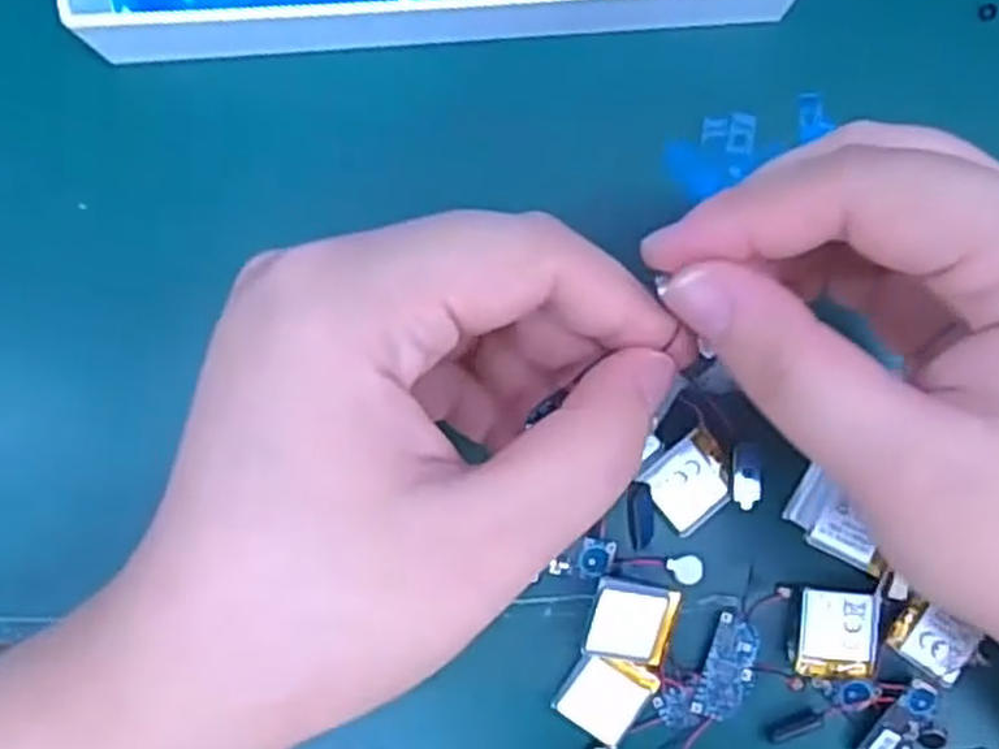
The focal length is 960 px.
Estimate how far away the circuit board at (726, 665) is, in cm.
25.9
